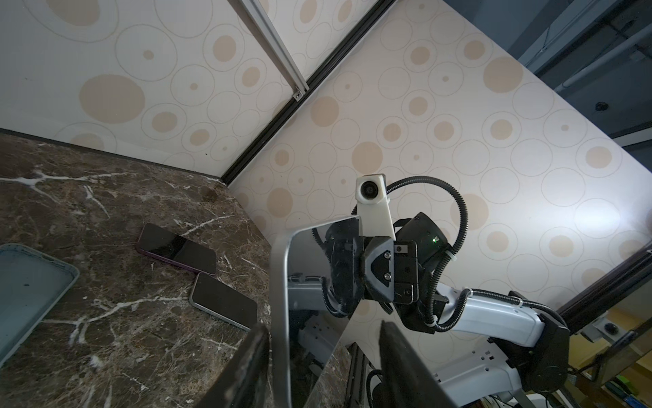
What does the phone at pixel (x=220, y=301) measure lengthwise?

14 centimeters.

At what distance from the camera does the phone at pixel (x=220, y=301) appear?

44 centimeters.

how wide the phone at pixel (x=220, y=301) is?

6 centimeters.

